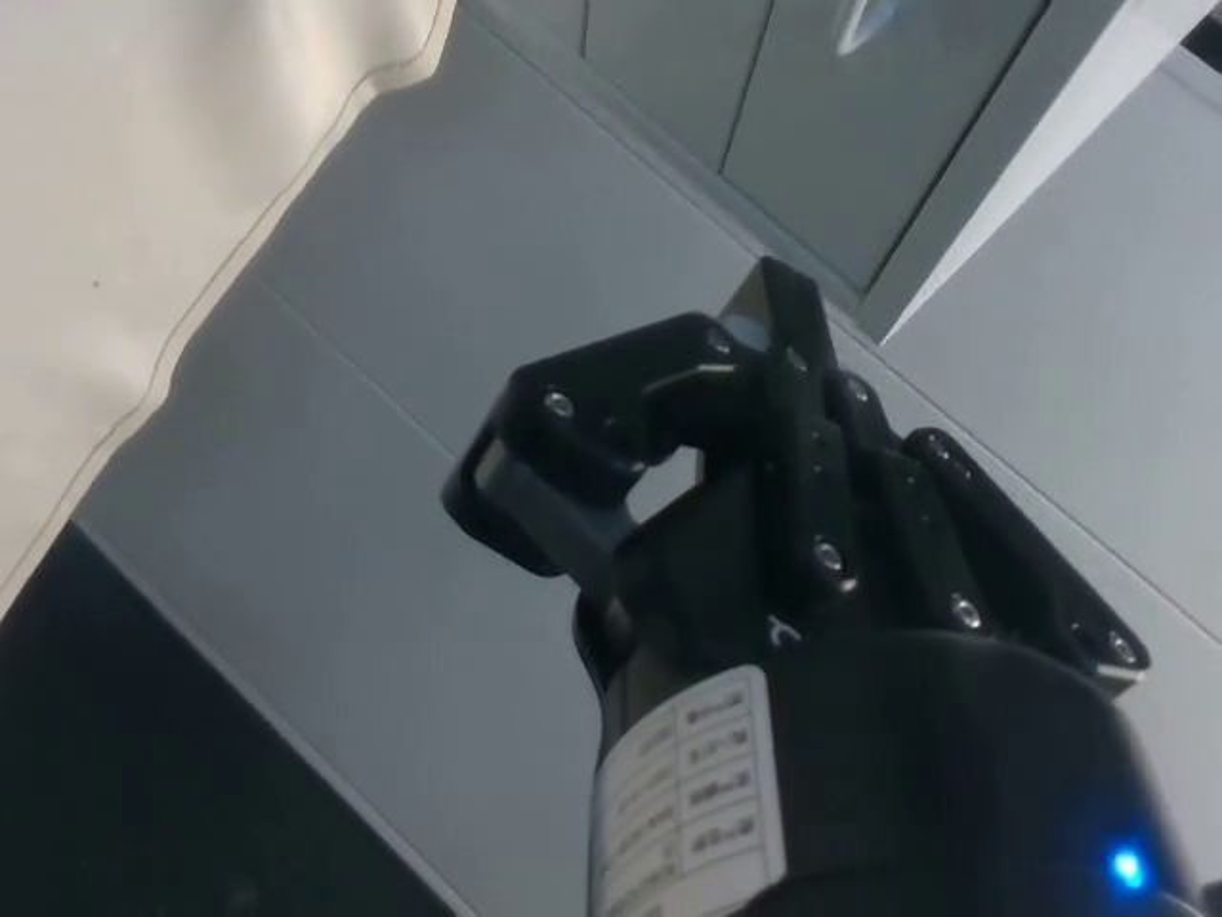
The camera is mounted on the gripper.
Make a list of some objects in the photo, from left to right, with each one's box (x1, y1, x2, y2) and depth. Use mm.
- white fabric sheet: [0, 0, 454, 615]; 590 mm
- gray cabinet: [586, 0, 771, 168]; 437 mm
- gray cabinet: [724, 0, 1046, 292]; 391 mm

